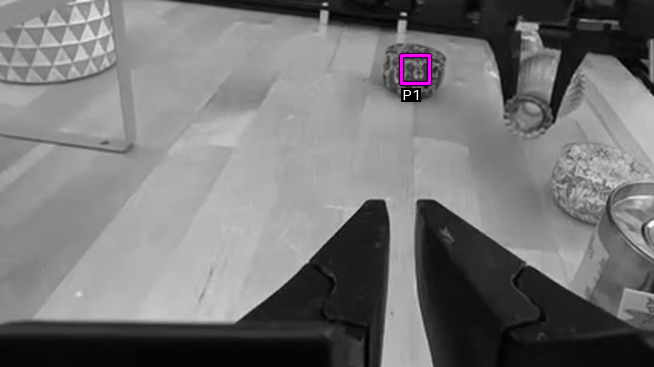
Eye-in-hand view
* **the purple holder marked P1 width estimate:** 6.2cm
